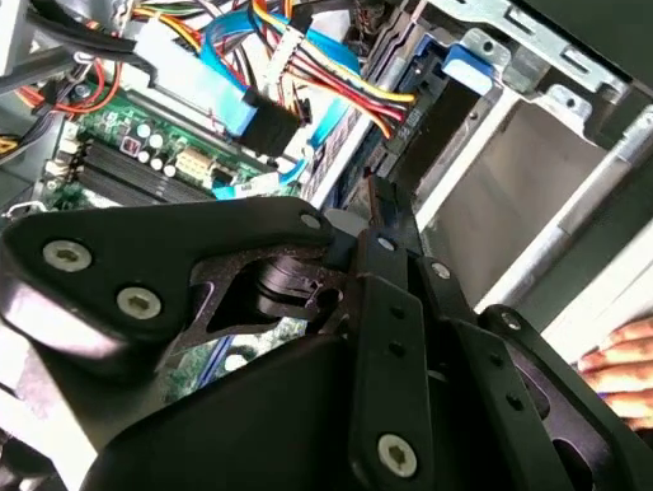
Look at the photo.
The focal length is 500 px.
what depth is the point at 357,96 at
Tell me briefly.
The camera is separated from the point at 357,96 by 17.2cm.
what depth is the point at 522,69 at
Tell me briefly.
The camera is separated from the point at 522,69 by 17.0cm.
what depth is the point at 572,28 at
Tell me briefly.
The camera is separated from the point at 572,28 by 14.4cm.
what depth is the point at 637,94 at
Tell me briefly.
The camera is separated from the point at 637,94 by 15.6cm.
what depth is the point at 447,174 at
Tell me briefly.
The camera is separated from the point at 447,174 by 18.8cm.
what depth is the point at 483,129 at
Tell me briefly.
The camera is separated from the point at 483,129 by 17.9cm.
